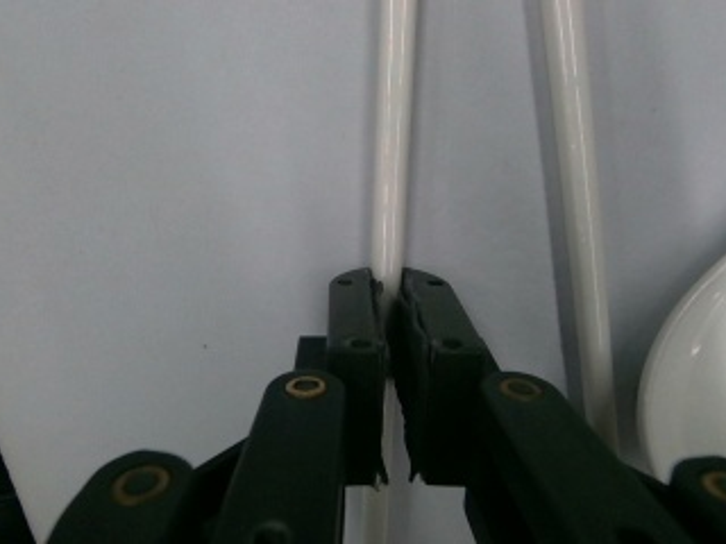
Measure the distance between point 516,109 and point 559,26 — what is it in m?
0.019

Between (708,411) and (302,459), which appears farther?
(708,411)

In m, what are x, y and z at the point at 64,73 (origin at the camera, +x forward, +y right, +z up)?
(0.097, -0.061, 0.041)

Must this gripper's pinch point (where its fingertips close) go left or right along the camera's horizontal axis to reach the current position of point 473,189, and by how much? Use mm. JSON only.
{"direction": "right", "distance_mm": 21}

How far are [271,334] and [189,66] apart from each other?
0.191ft

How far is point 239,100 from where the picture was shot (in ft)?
0.330

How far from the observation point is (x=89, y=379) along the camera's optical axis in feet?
0.341

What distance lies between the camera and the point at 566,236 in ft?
0.359

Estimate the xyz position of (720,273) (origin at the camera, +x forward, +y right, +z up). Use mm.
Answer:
(104, 72, 0)

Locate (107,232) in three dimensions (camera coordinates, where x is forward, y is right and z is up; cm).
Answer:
(10.1, -5.4, 0.8)

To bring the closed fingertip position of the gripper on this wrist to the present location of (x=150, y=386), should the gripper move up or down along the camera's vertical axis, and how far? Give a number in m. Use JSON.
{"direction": "down", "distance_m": 0.019}

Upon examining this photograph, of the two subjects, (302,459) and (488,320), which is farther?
(488,320)

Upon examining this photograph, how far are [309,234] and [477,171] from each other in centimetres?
3.8

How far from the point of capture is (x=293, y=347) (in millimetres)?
106

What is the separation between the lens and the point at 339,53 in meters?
0.101

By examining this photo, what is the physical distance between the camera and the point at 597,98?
0.107m

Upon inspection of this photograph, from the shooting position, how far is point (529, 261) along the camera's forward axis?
0.109 metres

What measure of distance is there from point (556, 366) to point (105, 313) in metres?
0.100

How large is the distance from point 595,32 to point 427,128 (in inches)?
1.58

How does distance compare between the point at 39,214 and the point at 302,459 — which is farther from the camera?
the point at 39,214

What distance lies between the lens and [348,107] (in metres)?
0.103

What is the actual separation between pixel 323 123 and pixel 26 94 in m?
0.061

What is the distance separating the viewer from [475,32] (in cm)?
10.3

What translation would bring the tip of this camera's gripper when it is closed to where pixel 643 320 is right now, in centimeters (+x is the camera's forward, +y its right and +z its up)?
(0.0, 6.0, -0.4)

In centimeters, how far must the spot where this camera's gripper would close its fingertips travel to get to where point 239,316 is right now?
3.0
